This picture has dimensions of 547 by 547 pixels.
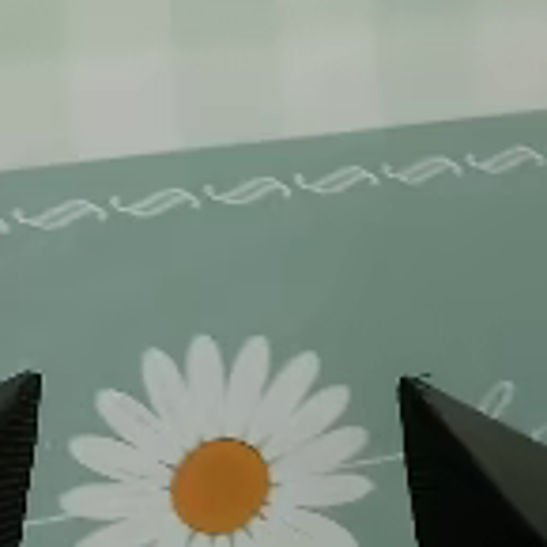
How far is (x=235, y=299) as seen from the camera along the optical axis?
341 mm

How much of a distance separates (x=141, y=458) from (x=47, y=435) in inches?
1.41

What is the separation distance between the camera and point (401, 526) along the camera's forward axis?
1.189ft

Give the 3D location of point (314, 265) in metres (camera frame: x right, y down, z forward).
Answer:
(0.016, -0.003, 0.348)

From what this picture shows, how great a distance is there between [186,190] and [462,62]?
11.9 cm

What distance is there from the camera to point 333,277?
13.79 inches

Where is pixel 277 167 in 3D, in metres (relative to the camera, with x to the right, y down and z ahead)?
(0.001, -0.040, 0.342)

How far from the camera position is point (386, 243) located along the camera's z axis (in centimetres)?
35.4

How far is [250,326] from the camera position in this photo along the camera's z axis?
1.127 ft

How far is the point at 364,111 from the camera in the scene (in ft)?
1.142

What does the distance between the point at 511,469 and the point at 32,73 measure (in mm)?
266

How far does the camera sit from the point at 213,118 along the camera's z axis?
1.097ft

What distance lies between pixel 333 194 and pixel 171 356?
0.286 feet

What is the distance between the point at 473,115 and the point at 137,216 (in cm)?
13.7

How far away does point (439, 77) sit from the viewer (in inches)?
13.93

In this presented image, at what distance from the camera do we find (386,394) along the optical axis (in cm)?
35.8

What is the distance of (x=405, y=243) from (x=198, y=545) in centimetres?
14.0

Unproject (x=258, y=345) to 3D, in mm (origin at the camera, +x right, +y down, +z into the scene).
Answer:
(-6, 27, 345)
